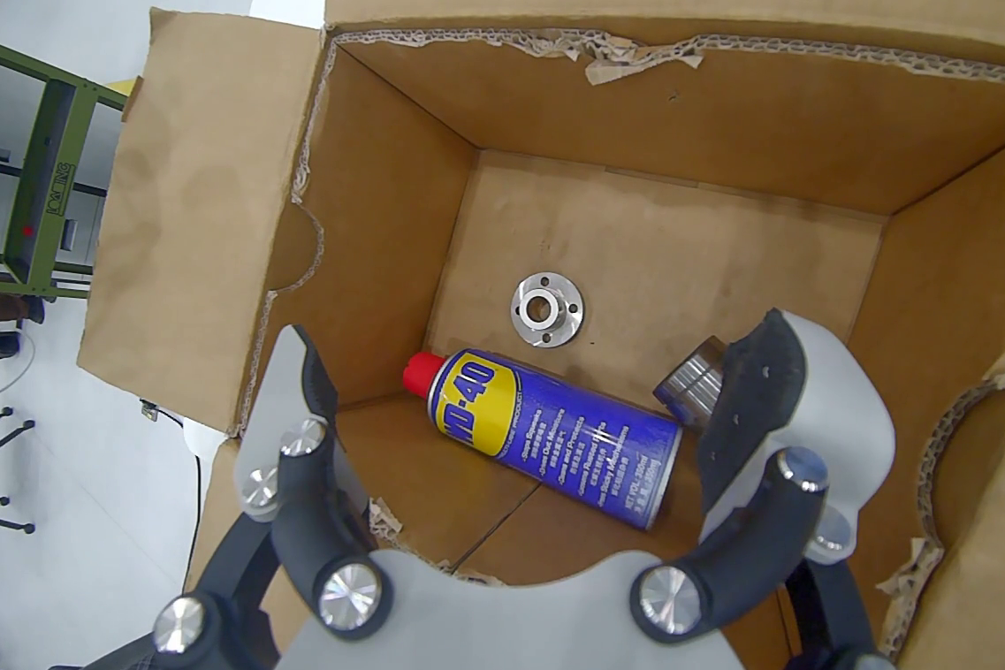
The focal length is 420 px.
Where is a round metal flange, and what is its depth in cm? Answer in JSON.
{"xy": [546, 308], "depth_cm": 32.5}
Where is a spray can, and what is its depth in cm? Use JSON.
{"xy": [605, 451], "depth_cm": 24.4}
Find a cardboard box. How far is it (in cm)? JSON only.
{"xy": [707, 91], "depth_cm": 16.4}
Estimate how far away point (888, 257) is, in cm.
22.2
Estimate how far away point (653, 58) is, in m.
0.153
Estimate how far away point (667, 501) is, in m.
0.271
